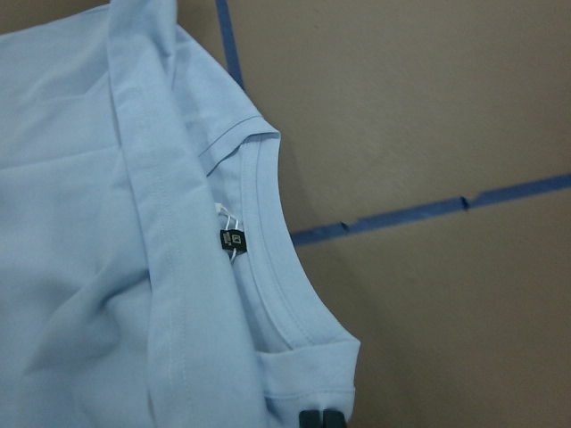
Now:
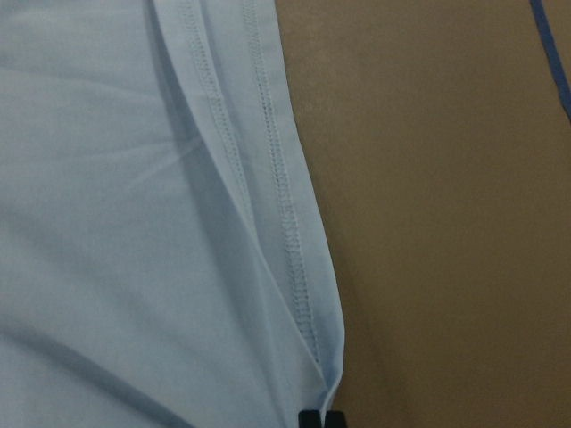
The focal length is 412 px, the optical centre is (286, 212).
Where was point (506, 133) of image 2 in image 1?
out of view
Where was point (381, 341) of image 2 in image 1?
out of view
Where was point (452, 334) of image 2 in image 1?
out of view
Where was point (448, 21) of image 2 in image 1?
out of view
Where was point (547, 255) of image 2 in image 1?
out of view
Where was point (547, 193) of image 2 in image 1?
out of view
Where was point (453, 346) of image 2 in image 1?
out of view
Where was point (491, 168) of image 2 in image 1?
out of view
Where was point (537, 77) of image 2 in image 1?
out of view
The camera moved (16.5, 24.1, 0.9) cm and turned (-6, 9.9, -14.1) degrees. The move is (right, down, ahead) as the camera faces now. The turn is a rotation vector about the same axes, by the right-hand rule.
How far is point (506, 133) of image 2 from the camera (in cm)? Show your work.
Same point in image 1: out of view, so can't triangulate
Depth: about 23.7 cm
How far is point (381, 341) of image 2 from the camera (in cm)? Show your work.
Same point in image 1: out of view, so can't triangulate
Depth: about 18.3 cm
